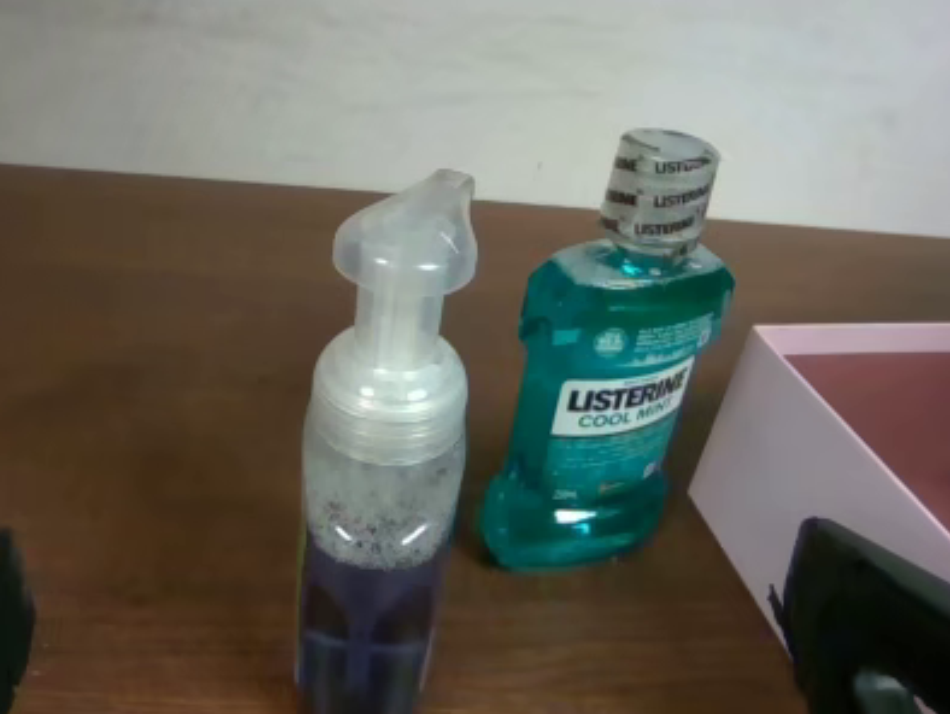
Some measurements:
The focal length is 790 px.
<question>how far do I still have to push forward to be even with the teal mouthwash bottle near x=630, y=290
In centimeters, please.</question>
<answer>15.0</answer>
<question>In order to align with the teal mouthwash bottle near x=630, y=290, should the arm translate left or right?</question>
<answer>right</answer>
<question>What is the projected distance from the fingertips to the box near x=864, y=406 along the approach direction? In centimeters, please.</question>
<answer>20.4</answer>
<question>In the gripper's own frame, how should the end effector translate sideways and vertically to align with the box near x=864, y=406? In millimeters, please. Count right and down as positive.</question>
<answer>(190, 118)</answer>
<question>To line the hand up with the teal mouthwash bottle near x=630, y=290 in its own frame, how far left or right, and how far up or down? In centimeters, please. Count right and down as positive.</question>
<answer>(6.8, 3.7)</answer>
